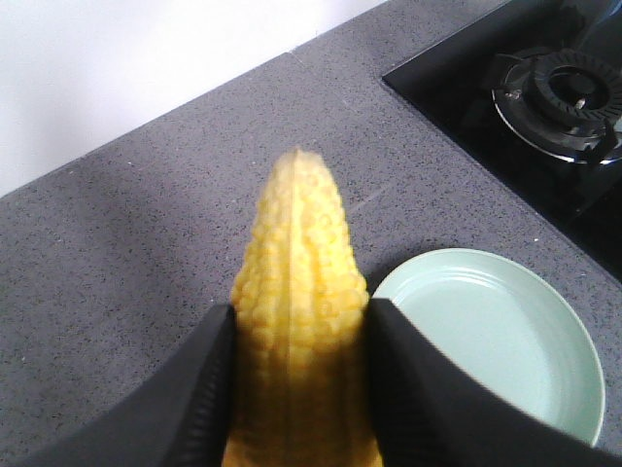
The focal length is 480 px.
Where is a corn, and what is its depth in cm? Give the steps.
Position in the image: (298, 296)
Endpoints: (234, 308), (363, 308)
Size in pixels = 363 - 234 = 129 px
Real size ~ 3.0 cm
Depth = focal length * real size / size in pixels = 480 * 3.0 / 129 = 11.2 cm
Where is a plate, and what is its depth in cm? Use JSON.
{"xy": [487, 311], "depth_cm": 43.4}
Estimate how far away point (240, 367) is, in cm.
10.7
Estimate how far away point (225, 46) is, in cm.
53.4
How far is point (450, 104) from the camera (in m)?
0.571
